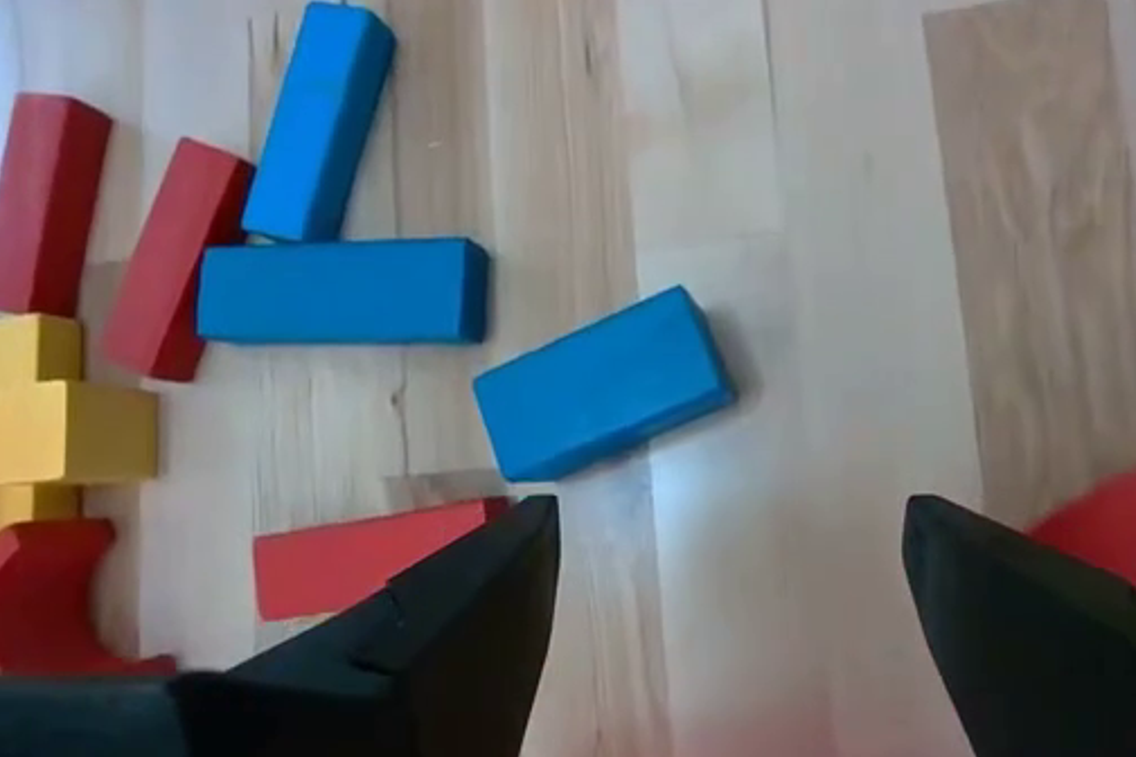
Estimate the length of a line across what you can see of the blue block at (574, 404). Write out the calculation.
Real size ≈ 6.1 cm
Edges: (492, 442), (714, 340)
Apparent size = sqrt((714 - 492)^2 + (442 - 340)^2) = 244 px
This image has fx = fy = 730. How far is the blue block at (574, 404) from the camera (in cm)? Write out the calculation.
Depth = focal length * real size / apparent size = 730 * 6.1 / 244 = 18.2 cm
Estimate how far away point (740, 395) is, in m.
0.202
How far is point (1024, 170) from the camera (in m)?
0.193
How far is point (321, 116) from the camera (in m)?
0.223
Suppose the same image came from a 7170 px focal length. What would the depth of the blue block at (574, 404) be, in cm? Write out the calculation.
Depth = focal length * real size / apparent size = 7170 * 6.1 / 244 = 179.2 cm
